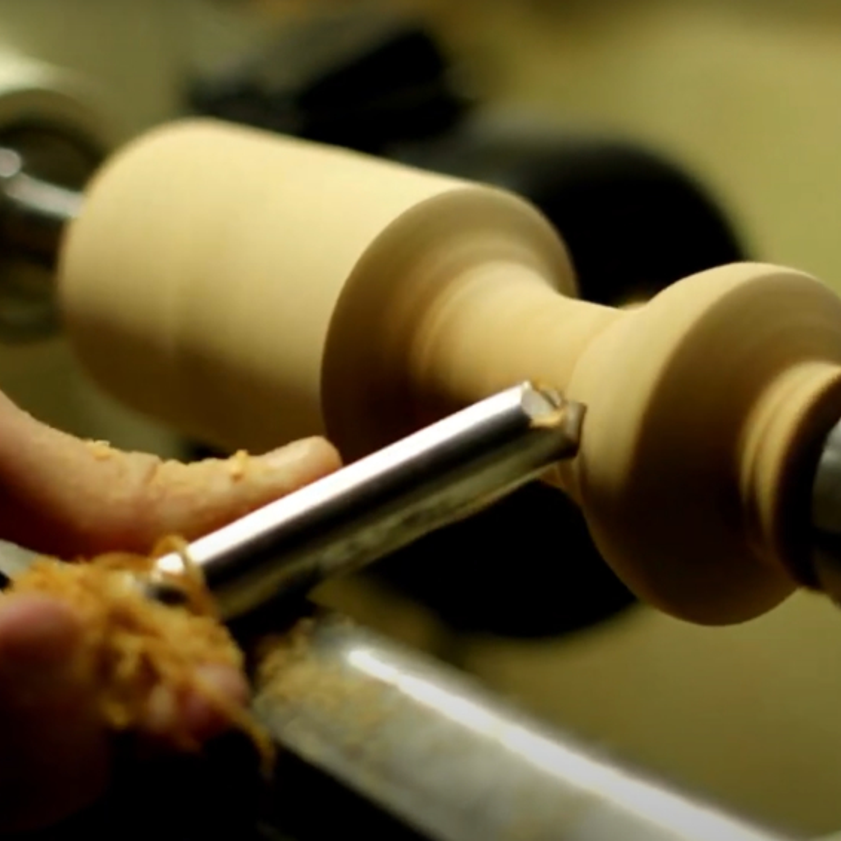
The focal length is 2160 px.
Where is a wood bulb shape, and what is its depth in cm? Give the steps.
Position in the image: (461, 326)
Edge pixels: (79, 223), (813, 453)
Size in pixels = sqrt((813 - 79)**2 + (453 - 223)**2) = 769 px
Physical size ~ 13.5 cm
Distance from the camera = focal length * physical size / size in pixels = 2160 * 13.5 / 769 = 37.9 cm
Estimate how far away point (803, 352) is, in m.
0.327
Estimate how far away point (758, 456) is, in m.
0.318
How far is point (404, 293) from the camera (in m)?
0.380
